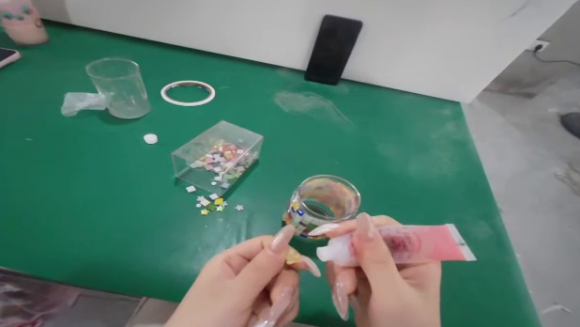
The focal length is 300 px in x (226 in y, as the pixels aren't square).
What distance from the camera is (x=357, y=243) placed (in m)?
0.169

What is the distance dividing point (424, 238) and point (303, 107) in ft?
1.418

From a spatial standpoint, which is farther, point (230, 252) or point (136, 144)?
point (136, 144)

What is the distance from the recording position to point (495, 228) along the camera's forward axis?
1.435 ft

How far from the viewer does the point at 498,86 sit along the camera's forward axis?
6.194 feet

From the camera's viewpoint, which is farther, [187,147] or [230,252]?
[187,147]

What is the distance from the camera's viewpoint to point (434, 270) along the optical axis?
0.175 metres

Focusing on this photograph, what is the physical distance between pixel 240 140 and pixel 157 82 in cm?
26.0

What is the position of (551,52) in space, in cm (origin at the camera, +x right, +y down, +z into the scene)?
(160.5, -91.0, 180.0)

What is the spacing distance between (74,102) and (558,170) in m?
2.290

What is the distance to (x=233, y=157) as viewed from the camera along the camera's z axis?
1.428 feet

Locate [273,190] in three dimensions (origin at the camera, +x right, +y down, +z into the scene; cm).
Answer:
(-2.4, 4.9, 41.8)

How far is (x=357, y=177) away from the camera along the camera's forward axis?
0.459 metres

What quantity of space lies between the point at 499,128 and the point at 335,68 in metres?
1.763

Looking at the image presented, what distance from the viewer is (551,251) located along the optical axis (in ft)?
4.433

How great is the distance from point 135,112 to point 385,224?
0.452 metres

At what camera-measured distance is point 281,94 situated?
584mm

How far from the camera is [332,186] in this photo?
0.358m

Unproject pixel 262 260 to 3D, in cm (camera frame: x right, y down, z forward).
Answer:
(-1.6, 7.4, 17.4)

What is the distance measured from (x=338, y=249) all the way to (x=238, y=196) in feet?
0.829
